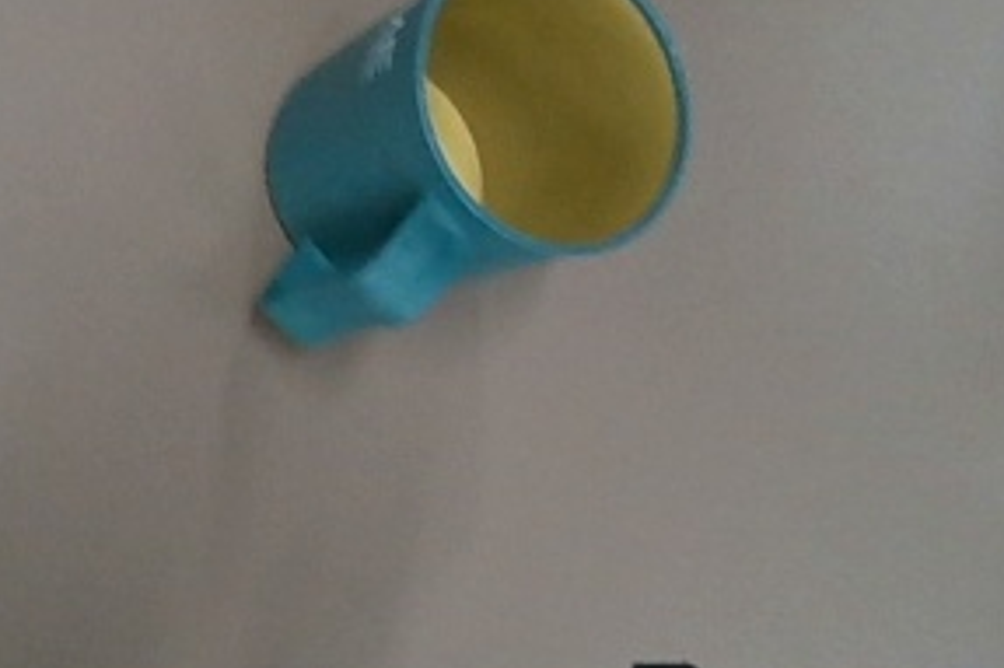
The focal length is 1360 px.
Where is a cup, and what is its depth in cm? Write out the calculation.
Position in the image: (498, 127)
Edge pixels: (269, 198), (673, 50)
Apparent size = √((673 - 269)² + (198 - 50)²) = 430 px
Physical size ≈ 12.0 cm
Depth = focal length × physical size / apparent size = 1360 × 12.0 / 430 = 38.0 cm
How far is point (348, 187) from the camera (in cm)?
35.9
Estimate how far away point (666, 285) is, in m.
0.460
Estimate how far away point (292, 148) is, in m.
0.386
